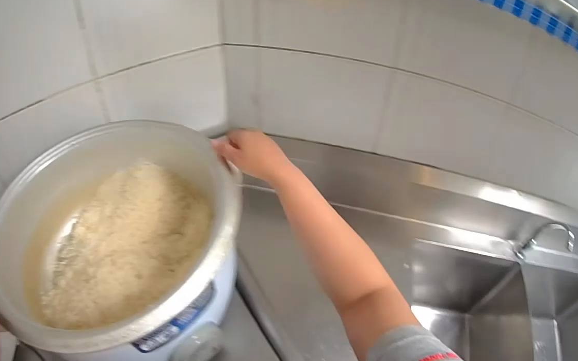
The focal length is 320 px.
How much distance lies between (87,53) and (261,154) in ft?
1.376

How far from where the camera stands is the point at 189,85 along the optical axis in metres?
0.684

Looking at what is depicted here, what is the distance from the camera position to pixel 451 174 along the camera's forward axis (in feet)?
2.652

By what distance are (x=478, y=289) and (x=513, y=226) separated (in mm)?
259

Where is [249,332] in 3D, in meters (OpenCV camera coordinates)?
(-0.070, 0.290, 0.553)

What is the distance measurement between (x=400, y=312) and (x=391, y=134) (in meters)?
0.522

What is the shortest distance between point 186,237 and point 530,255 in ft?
3.129

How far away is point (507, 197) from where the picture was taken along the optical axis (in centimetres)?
74.4

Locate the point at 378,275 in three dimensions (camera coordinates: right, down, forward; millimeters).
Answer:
(109, 111, 358)

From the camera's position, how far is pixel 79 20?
44.7 centimetres

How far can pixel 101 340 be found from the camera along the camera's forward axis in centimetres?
26.2

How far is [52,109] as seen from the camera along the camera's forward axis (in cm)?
51.2

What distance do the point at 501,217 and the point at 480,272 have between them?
0.209 m

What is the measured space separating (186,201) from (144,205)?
8.4 centimetres

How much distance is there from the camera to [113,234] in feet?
1.661

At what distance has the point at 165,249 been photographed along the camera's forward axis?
521mm

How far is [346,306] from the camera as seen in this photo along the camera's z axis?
0.367 meters

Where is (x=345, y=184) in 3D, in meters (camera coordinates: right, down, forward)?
(0.227, 0.016, 1.270)
